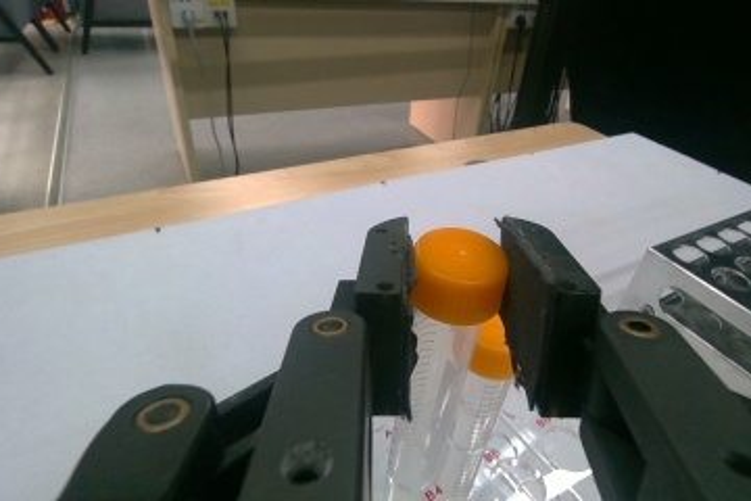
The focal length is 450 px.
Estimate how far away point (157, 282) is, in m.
0.297
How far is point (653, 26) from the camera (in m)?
1.176
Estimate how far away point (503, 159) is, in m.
0.509
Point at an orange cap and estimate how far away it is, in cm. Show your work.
Location: (459, 257)
Edge pixels: (418, 274), (506, 279)
Apparent span = √((506 - 418)² + (279 - 274)²) = 88 px
Actual span ≈ 1.9 cm
Depth = focal length · actual span / apparent span = 450 · 1.9 / 88 = 9.7 cm
